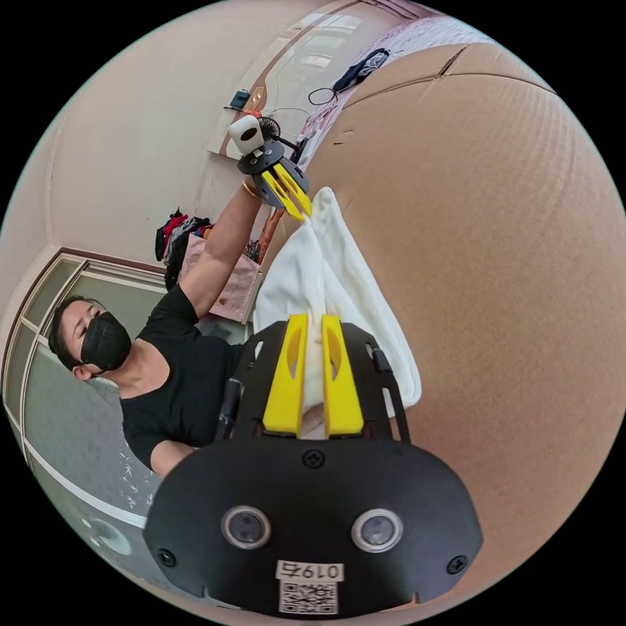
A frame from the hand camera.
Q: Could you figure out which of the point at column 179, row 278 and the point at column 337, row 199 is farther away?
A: The point at column 179, row 278.
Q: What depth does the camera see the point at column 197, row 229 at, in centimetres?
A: 153.2 centimetres.
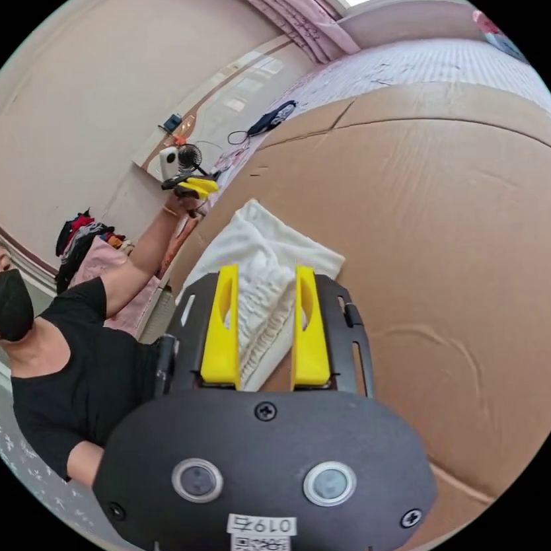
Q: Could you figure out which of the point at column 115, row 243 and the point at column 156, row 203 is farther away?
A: The point at column 156, row 203.
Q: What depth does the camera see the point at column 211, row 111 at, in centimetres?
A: 149.9 centimetres.
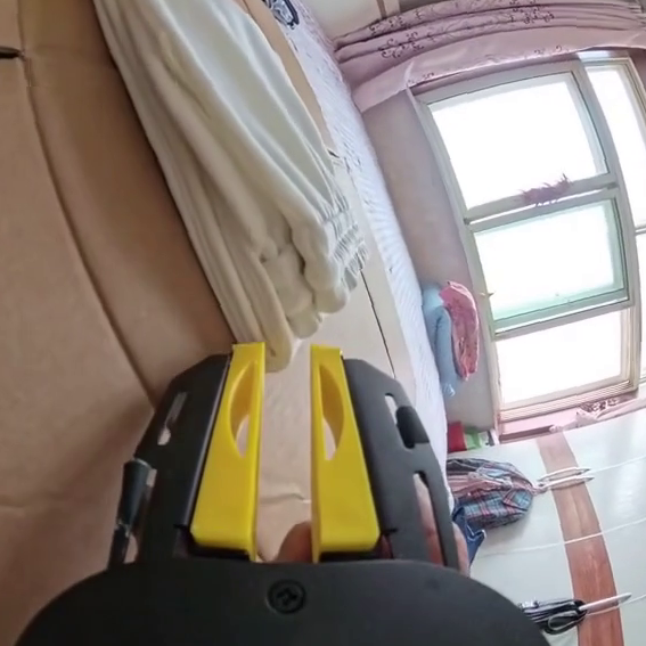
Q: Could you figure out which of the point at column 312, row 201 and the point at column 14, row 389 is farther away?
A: The point at column 312, row 201.
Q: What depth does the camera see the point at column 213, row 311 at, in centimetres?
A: 25.5 centimetres.
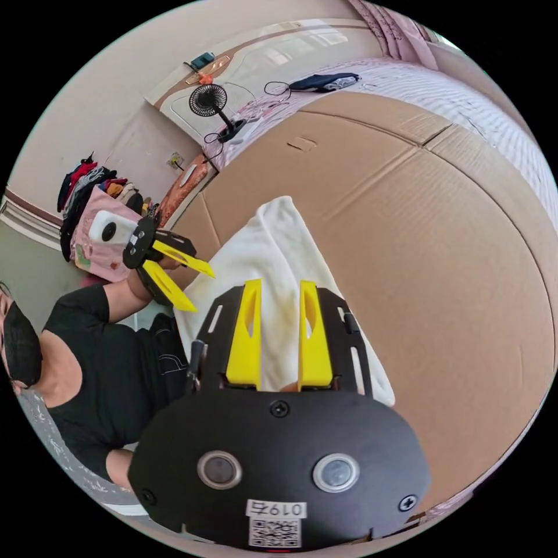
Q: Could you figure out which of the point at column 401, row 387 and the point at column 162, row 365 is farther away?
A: The point at column 162, row 365.
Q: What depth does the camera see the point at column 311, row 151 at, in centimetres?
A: 43.1 centimetres.
